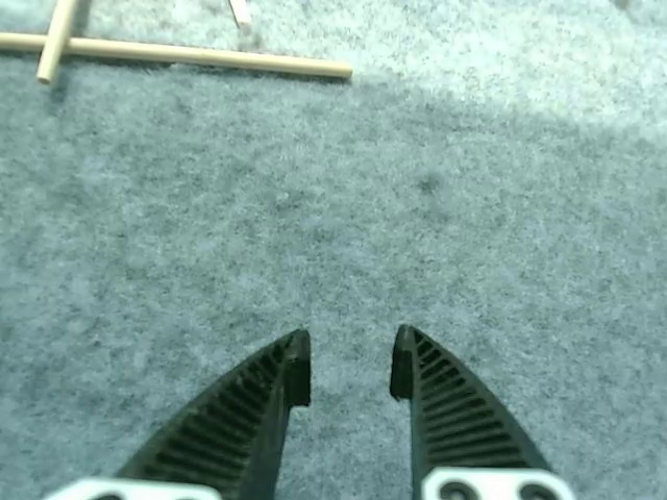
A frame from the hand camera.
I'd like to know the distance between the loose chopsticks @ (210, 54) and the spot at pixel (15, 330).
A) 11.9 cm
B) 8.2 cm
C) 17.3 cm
A
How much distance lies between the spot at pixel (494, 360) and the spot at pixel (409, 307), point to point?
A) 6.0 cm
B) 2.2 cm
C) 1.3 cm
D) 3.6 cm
D
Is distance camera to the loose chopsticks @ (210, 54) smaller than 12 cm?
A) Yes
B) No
B
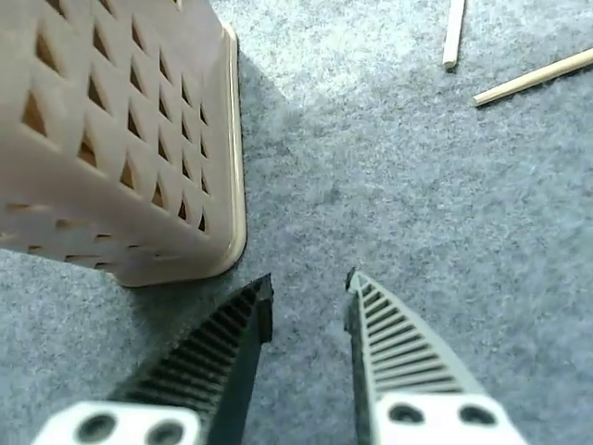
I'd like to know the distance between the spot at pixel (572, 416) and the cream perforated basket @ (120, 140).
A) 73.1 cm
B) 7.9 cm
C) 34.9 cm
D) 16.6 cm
D
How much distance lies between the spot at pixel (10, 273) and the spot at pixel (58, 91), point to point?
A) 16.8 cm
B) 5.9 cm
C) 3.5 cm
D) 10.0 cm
A
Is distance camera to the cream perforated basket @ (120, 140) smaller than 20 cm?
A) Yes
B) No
A
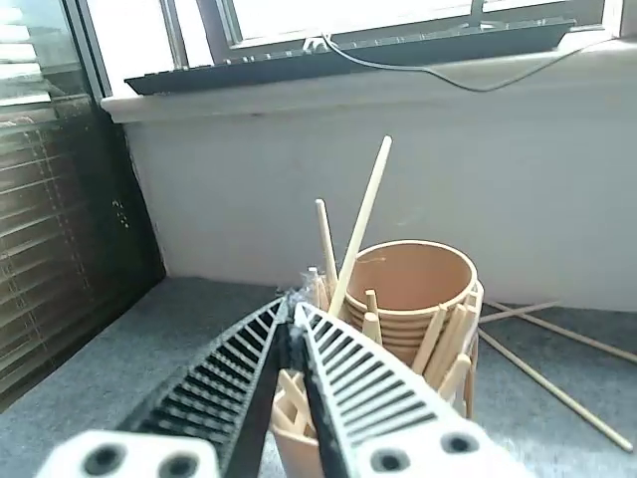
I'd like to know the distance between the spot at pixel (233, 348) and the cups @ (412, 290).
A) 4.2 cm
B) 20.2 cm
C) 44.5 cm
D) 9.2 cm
B
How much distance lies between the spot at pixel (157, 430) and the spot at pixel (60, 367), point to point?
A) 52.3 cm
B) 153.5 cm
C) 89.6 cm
A
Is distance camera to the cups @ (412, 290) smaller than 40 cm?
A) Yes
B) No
A
